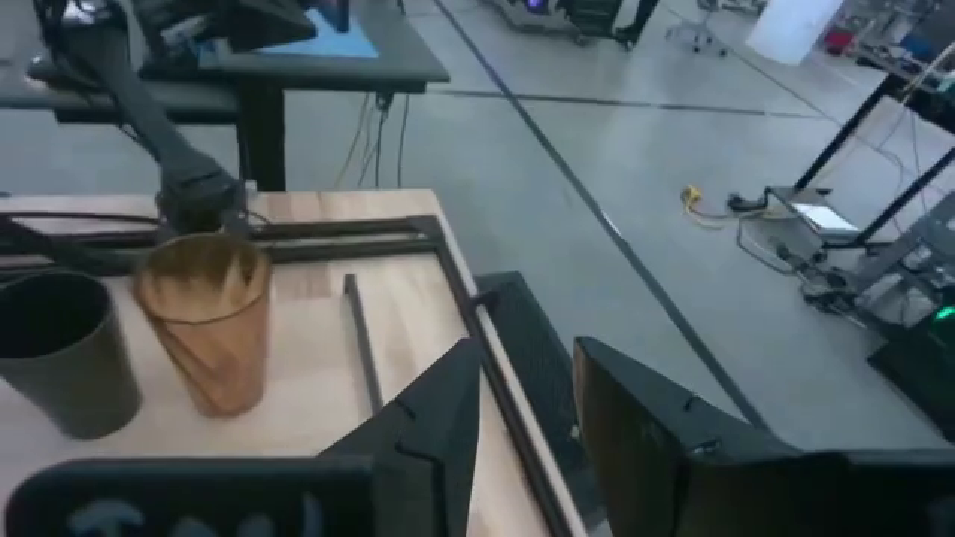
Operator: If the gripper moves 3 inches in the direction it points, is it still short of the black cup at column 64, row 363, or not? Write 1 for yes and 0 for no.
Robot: 1
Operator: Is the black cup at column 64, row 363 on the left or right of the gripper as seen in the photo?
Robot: Pretty sure it's left.
